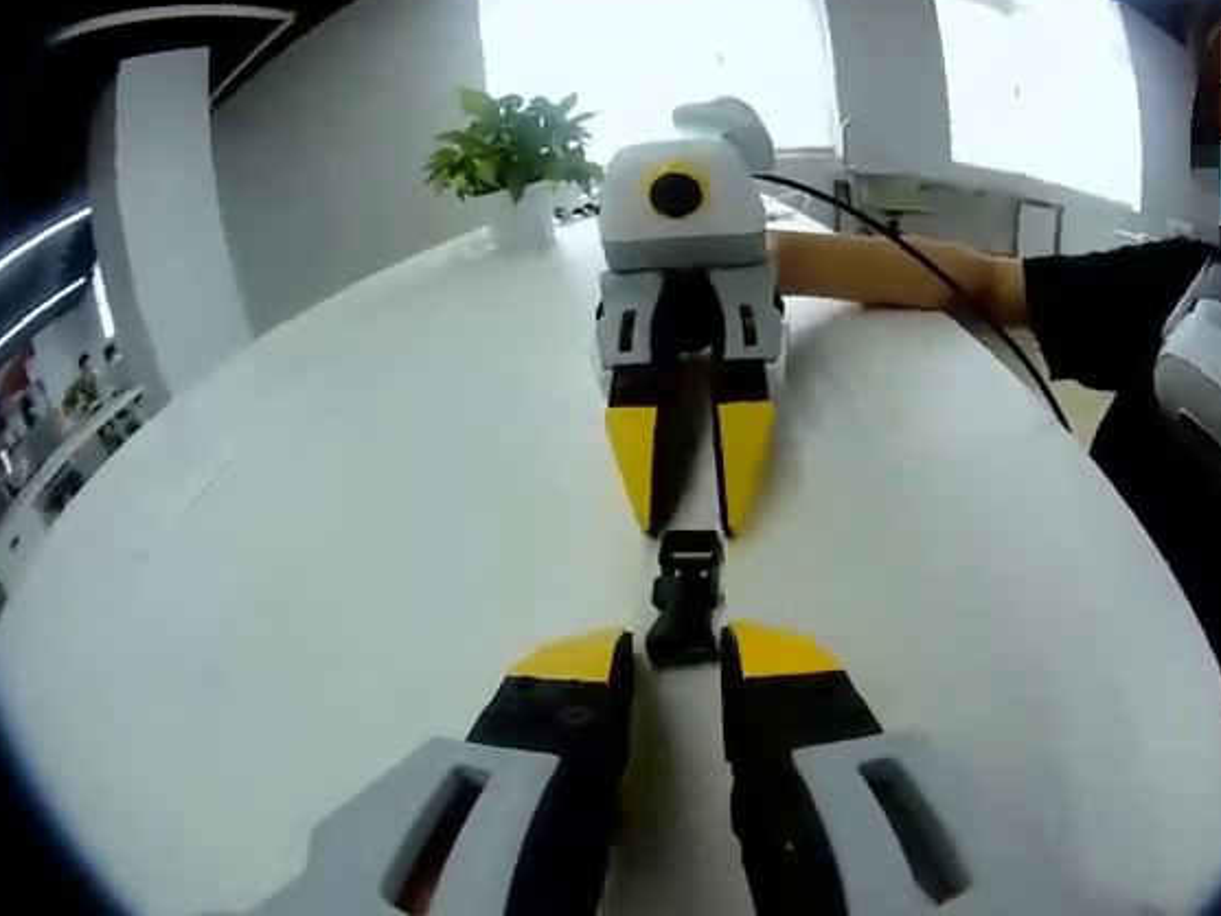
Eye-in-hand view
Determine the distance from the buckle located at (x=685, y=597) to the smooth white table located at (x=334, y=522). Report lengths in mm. 182
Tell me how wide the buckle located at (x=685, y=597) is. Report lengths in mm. 20
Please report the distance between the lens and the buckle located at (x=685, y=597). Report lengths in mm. 131
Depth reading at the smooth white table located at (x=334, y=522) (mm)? 188
